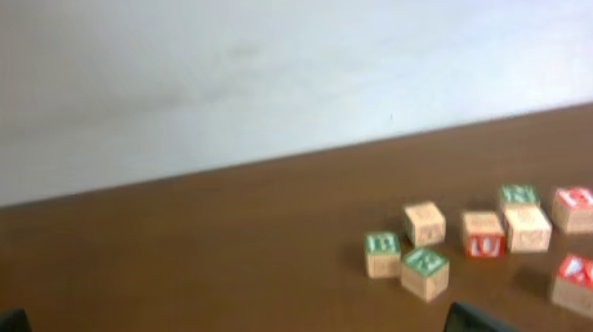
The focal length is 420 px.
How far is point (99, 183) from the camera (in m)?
0.690
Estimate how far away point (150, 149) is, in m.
0.653
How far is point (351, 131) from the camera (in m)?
0.627
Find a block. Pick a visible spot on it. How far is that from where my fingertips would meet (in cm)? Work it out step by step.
Where the fingertips would meet: at (237, 328), depth ≈ 9.5 cm
Block: at (584, 277), depth ≈ 32.7 cm
Ahead = object depth − fingertip depth = 32.7 − 9.5 = 23.2 cm
Right of the fingertips ≈ 27.2 cm
Down from the fingertips ≈ 4.3 cm
Straight-line distance = √(ahead² + right² + down²) = √(23.2² + 27.2² + 4.3²) = 36.0 cm
